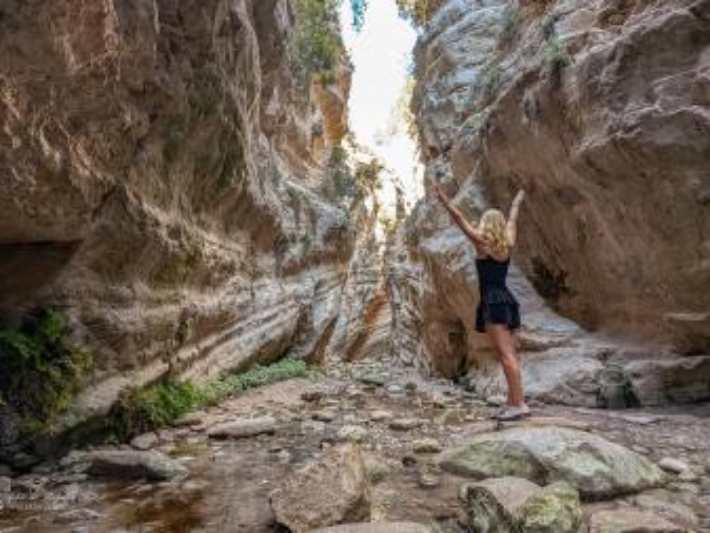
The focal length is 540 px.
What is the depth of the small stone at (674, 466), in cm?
352.5
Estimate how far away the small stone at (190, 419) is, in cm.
542.6
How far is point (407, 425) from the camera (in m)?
4.918
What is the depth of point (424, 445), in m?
4.086
